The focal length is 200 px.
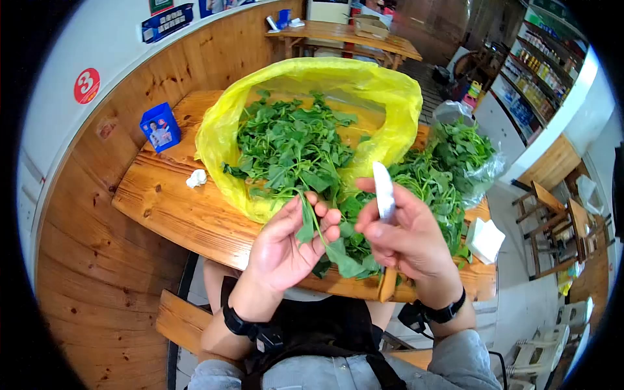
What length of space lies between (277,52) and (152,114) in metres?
1.65

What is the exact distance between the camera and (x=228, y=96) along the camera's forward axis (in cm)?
41.1

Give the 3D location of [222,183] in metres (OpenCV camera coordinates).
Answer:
(-0.214, -0.019, 0.389)

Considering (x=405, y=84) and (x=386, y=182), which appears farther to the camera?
(x=405, y=84)

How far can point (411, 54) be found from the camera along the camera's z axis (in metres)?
1.08

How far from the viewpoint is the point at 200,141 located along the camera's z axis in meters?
0.40

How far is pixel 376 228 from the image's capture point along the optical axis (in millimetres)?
184

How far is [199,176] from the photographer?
0.43m

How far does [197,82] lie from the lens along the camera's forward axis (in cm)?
72.3

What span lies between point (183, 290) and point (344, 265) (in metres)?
1.21

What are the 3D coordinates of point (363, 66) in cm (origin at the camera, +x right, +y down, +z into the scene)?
(10.4, -33.0, 44.0)

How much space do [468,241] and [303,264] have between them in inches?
16.82

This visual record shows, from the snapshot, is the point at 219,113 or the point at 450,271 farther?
the point at 219,113

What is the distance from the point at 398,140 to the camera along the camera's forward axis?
38.5 cm

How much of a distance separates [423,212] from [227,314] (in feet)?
0.96

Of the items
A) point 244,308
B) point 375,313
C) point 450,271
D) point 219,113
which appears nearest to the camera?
point 450,271

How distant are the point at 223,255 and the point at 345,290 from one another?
255 millimetres

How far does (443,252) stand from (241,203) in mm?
368

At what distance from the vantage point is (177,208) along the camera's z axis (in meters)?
0.39

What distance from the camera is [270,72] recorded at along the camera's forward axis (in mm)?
412

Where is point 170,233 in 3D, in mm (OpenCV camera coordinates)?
(-367, 98, 367)

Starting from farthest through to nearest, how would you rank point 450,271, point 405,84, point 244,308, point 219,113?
point 219,113
point 405,84
point 244,308
point 450,271

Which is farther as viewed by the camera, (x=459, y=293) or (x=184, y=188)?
(x=184, y=188)
